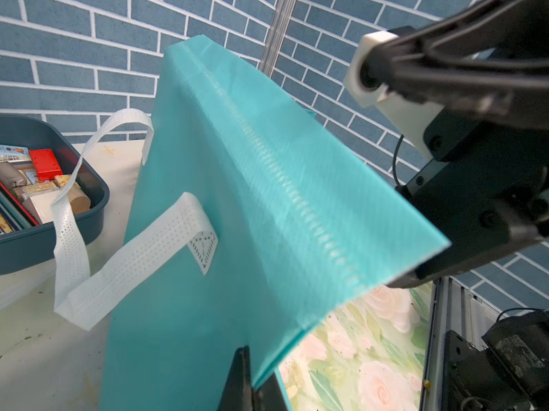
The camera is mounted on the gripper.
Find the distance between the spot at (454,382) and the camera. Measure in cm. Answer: 37.1
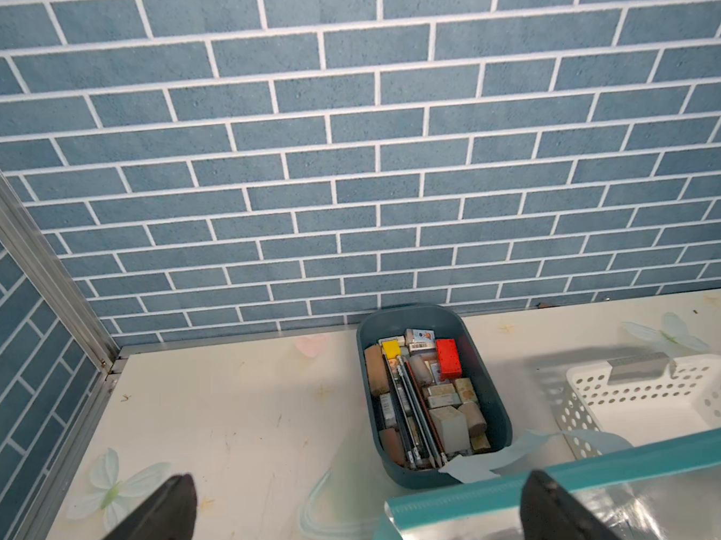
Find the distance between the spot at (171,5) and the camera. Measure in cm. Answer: 35.8
